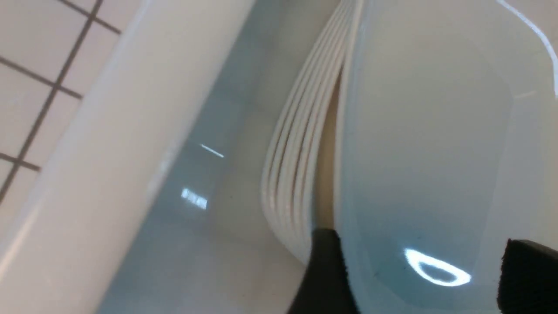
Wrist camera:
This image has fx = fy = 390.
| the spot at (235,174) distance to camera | 24cm. |
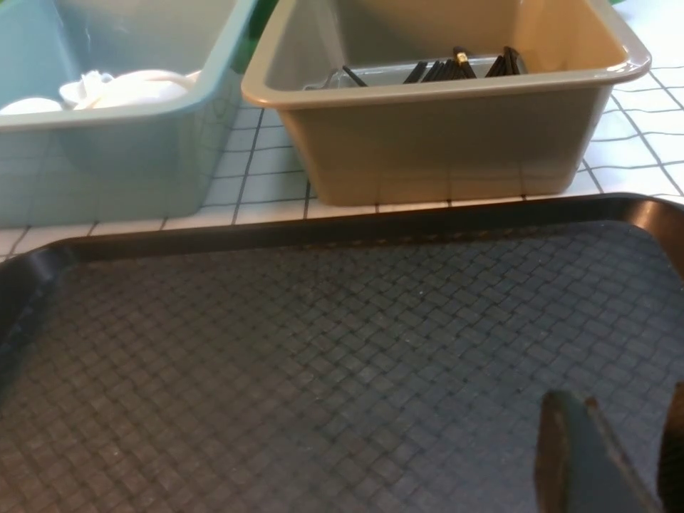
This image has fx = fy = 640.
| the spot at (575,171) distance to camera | 40cm. |
